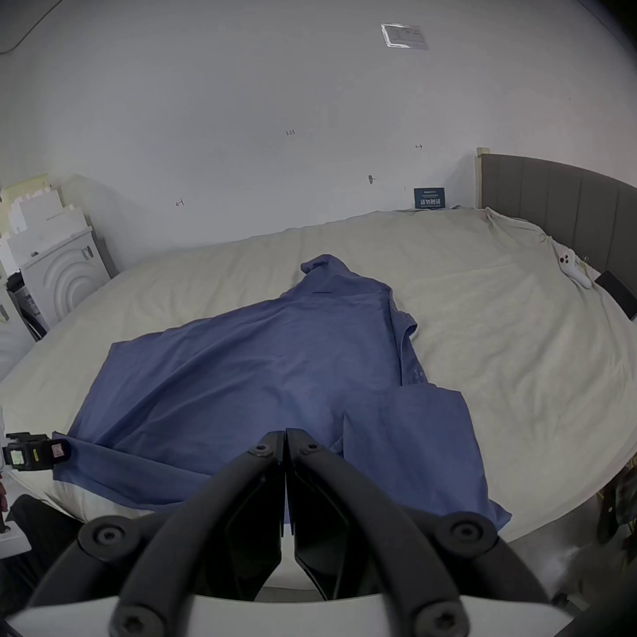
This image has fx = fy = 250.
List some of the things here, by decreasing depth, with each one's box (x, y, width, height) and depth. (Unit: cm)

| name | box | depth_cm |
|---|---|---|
| dark blue box | [414, 188, 31, 21] | 104.7 |
| blue shirt | [54, 255, 456, 271] | 36.2 |

